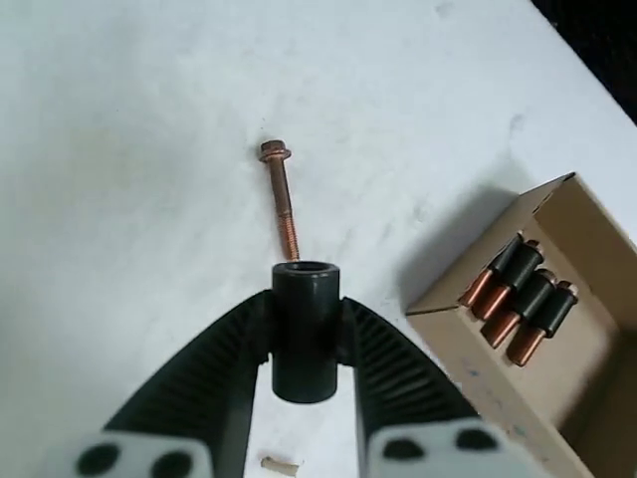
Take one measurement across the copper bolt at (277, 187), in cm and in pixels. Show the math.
True size ~ 7.2 cm
Edge pixels: (273, 140), (284, 256)
Size in pixels = sqrt((284 - 273)**2 + (256 - 140)**2) = 117 px
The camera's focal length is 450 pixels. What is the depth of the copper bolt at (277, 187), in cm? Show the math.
Depth = focal length * true size / size in pixels = 450 * 7.2 / 117 = 27.7 cm
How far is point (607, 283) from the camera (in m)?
0.330
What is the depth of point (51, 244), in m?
0.234
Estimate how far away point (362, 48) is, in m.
0.336
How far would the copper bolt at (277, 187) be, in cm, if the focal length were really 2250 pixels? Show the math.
Depth = focal length * true size / size in pixels = 2250 * 7.2 / 117 = 138.5 cm
